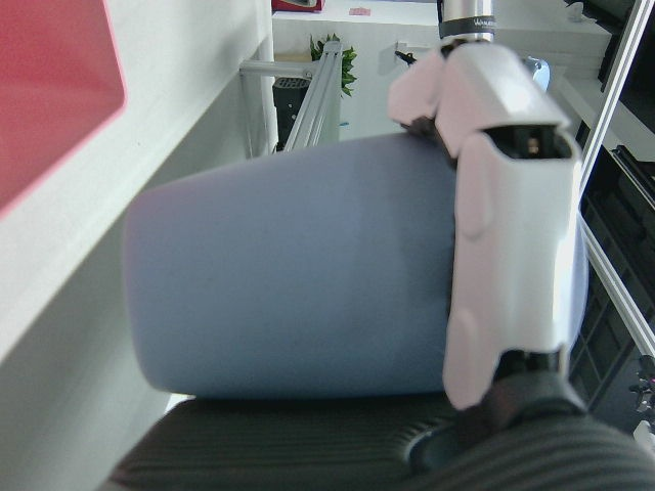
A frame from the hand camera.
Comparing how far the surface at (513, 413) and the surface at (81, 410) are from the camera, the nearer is the surface at (513, 413).
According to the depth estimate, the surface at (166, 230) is 5.1 in from the camera.
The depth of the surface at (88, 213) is 20.0 in.
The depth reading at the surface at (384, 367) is 5.1 in.
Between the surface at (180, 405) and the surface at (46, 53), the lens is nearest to the surface at (180, 405).
